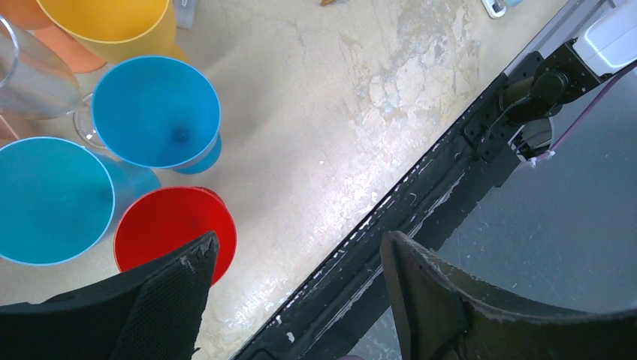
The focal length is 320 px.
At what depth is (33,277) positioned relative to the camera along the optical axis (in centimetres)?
34.7

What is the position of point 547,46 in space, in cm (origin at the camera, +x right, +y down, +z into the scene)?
(37.5, -22.8, 53.4)

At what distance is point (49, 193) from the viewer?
260 mm

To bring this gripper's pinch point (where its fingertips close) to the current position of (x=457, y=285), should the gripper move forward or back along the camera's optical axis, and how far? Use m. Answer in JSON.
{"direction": "back", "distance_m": 0.062}

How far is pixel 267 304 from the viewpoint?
415 millimetres

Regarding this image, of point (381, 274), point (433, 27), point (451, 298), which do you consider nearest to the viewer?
point (451, 298)

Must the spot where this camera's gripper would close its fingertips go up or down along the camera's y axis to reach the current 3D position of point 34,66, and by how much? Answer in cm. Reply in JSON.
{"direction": "up", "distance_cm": 9.2}

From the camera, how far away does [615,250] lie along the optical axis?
56.7 centimetres

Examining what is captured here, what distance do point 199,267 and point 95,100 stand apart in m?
0.17

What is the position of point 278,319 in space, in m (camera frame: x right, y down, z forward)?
(-0.058, 0.176, 0.416)

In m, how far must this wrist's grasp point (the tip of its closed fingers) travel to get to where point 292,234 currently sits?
0.28

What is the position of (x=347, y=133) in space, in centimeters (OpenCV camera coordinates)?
(3.3, -6.9, 44.4)

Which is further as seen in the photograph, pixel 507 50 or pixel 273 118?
pixel 507 50

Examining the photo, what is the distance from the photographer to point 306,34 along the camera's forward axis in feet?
1.40

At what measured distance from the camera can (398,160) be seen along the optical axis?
1.524 feet

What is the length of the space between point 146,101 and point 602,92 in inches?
23.02

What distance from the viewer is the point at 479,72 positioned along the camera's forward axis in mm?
502

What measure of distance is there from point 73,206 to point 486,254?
52.7cm

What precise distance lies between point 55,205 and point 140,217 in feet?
0.28

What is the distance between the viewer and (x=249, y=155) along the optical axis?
408 millimetres

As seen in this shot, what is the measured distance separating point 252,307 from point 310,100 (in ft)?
0.92

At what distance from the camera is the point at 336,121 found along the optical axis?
17.28 inches

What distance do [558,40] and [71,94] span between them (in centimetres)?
68.2

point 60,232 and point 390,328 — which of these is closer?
point 60,232

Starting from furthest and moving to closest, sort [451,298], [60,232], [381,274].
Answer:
[381,274], [60,232], [451,298]

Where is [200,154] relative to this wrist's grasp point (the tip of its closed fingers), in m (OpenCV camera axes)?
(-0.084, -0.047, 0.093)
